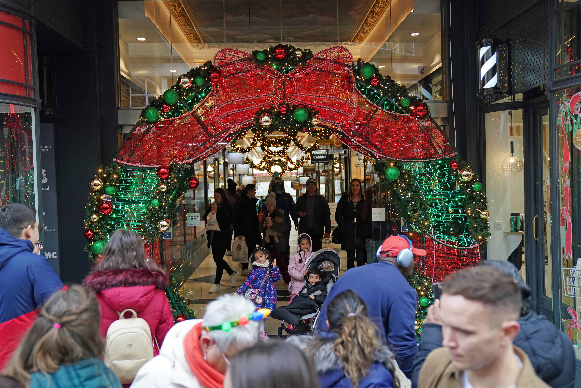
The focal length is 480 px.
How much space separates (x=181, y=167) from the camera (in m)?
5.47

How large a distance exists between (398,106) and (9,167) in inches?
162

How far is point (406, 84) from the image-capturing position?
6.75 meters

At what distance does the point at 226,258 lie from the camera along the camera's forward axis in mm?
11078

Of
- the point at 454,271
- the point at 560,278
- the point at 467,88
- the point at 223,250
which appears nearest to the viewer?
the point at 560,278

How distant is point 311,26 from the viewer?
7027 millimetres

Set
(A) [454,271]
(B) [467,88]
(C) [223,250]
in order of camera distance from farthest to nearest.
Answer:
(C) [223,250] > (B) [467,88] > (A) [454,271]

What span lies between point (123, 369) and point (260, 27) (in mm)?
5462

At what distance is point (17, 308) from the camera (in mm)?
2895

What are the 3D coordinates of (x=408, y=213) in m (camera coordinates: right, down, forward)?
(1.33, 0.22, 5.39)

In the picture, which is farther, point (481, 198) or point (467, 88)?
point (467, 88)

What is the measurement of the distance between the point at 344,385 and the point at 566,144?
3.56 metres

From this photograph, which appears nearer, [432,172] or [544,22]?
[544,22]

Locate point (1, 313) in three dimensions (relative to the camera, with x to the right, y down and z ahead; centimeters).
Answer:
(-173, 71, 287)

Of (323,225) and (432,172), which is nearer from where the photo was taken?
(432,172)

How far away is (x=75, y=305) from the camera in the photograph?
1642 mm

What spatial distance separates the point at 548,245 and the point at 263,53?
12.4 feet

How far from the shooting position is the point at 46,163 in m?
6.45

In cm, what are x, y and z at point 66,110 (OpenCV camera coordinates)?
(-302, -112, 645)

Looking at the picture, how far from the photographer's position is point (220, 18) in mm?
6902

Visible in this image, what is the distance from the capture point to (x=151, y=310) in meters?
2.97

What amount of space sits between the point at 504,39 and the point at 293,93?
2536 millimetres

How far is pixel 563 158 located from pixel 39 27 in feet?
18.4
